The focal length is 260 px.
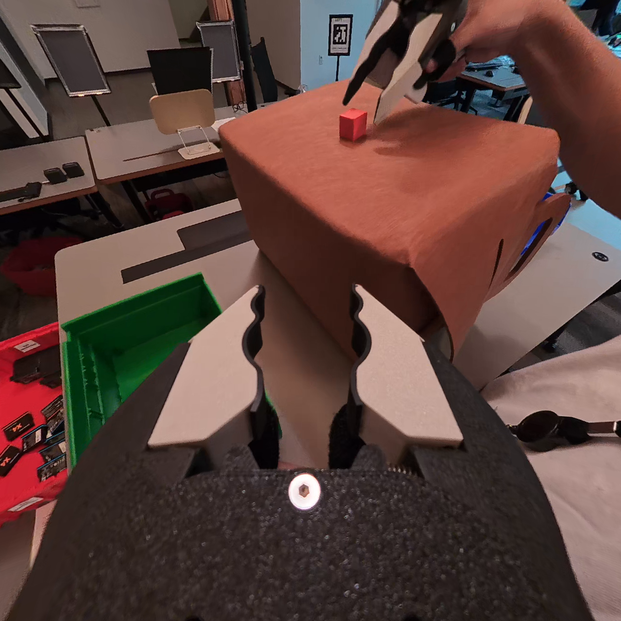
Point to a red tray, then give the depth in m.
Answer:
(16, 402), 0.675 m

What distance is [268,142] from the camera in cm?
35.9

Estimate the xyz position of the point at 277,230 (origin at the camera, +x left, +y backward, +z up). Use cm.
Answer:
(5.0, -40.3, 12.4)

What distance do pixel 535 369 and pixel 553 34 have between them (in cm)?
38.6

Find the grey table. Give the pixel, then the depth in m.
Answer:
[101, 265], 0.601 m

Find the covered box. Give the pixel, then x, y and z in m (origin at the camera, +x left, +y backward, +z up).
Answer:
(386, 208), at (-0.074, -0.252, 0.099)

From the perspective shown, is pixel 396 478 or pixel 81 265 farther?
pixel 81 265

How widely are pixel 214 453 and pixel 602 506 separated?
29.7 centimetres

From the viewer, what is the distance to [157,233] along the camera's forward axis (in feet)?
2.211

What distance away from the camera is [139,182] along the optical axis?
1.586m

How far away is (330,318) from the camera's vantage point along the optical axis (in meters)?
0.424

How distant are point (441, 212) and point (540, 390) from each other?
0.257 meters

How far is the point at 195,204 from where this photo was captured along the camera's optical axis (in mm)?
2550

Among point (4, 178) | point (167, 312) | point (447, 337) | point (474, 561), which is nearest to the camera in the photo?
point (474, 561)

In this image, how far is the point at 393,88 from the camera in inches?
11.29

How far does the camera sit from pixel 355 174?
29.4 cm

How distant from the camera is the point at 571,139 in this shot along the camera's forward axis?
0.317 m

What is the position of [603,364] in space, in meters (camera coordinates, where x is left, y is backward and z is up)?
(-0.319, -0.284, -0.059)

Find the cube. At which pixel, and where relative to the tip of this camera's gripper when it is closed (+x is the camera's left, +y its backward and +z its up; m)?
(352, 123), offset (-0.052, -0.169, 0.216)

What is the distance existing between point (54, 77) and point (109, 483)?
769.5cm

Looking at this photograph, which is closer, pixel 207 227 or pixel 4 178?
pixel 207 227

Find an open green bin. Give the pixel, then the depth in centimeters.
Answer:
[134, 339], 46.6 centimeters
